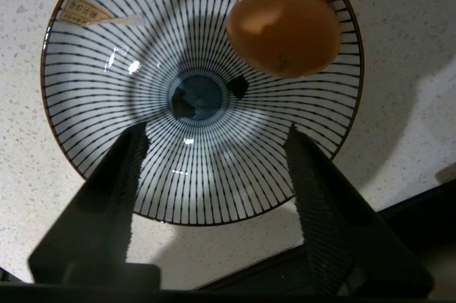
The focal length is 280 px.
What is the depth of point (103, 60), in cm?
16.4
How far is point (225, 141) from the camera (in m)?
0.19
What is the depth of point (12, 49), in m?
0.17
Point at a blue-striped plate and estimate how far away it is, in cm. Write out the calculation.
Location: (106, 92)
Opposite edges: (45, 109), (357, 109)
Size in the image = 357 - 45 = 312 px
Actual size ≈ 19.1 cm
Distance from the camera = focal length * actual size / size in the image = 280 * 19.1 / 312 = 17.1 cm
